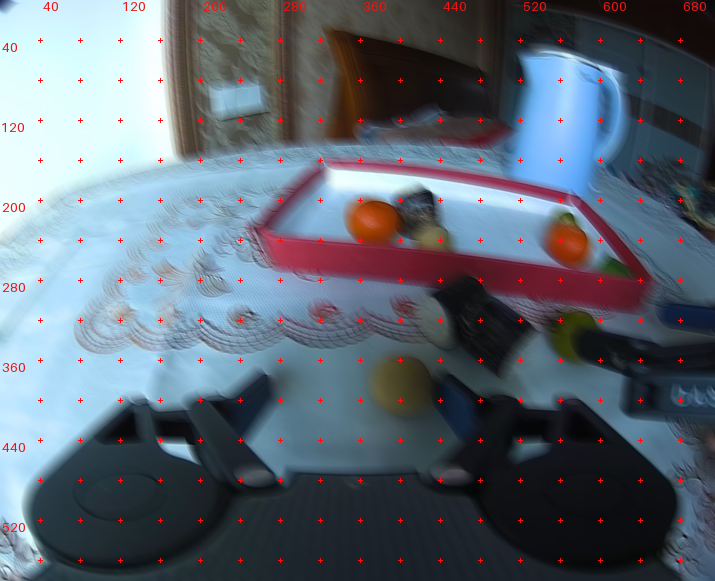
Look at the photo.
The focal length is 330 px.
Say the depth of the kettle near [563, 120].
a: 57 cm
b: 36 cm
b: 36 cm
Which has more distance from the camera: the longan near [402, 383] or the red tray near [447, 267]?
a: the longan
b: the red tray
b: the red tray
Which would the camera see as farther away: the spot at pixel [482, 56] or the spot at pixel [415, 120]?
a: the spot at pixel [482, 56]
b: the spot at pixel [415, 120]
a: the spot at pixel [482, 56]
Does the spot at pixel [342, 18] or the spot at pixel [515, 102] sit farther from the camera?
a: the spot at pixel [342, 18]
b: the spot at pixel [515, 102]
b: the spot at pixel [515, 102]
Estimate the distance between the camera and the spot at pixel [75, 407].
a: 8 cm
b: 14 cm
b: 14 cm
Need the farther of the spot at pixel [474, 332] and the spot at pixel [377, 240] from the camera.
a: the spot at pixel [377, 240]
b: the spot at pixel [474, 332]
a: the spot at pixel [377, 240]
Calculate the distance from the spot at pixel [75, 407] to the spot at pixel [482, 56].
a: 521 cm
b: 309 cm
b: 309 cm
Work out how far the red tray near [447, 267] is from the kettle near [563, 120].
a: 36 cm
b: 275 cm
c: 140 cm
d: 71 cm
a: 36 cm
